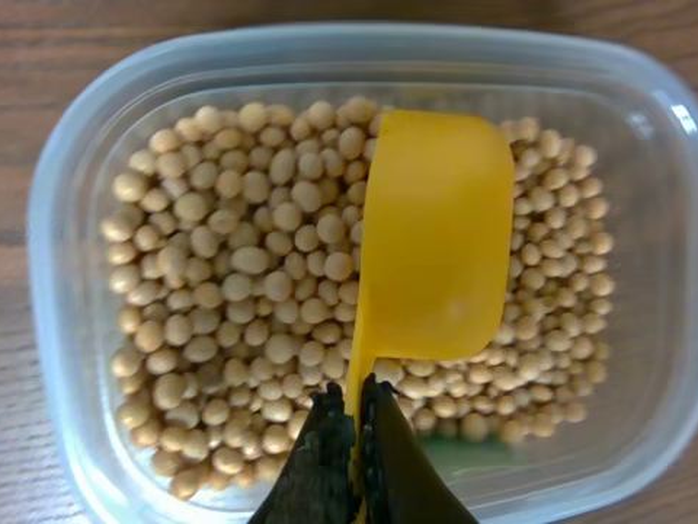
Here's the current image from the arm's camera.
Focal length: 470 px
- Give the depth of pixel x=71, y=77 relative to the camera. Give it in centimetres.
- 15.1 centimetres.
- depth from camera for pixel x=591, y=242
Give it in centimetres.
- 14.7 centimetres.
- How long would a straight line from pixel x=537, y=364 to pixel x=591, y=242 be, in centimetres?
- 4.1 centimetres.
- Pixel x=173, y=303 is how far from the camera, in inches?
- 4.4 inches.
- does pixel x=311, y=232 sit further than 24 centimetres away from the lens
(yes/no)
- No.
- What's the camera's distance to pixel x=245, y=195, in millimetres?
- 115 millimetres.
